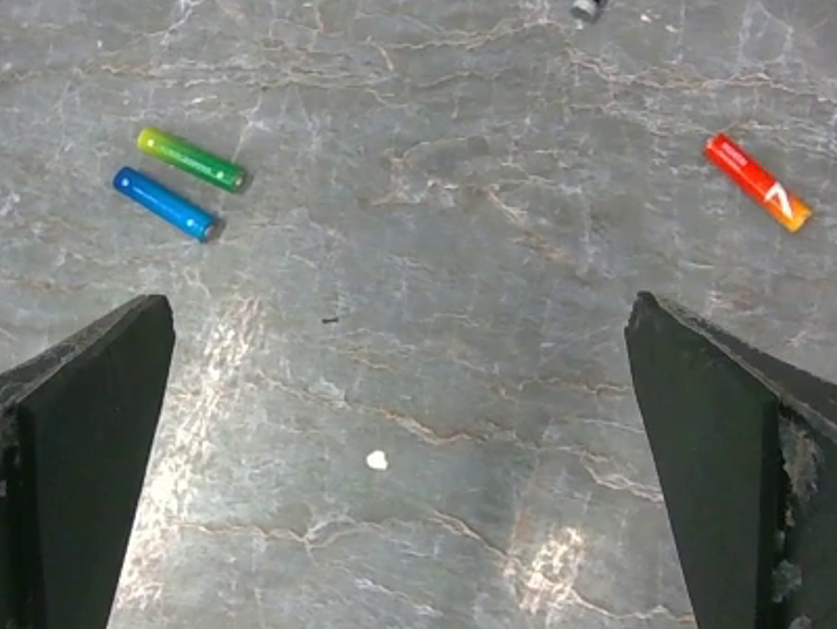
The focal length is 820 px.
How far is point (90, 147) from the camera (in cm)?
32.1
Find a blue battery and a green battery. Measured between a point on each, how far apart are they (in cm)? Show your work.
Blue battery: pixel (165, 203), depth ~ 30.3 cm
Green battery: pixel (190, 157), depth ~ 30.6 cm
Offset across the image ~ 1.9 cm
Depth offset = 30.6 - 30.3 = 0.3 cm
Straight-line distance = sqrt(offset across the image**2 + depth offset**2) = sqrt(1.9**2 + 0.3**2) = 1.9 cm
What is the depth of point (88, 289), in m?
0.308
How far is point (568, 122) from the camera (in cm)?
30.7
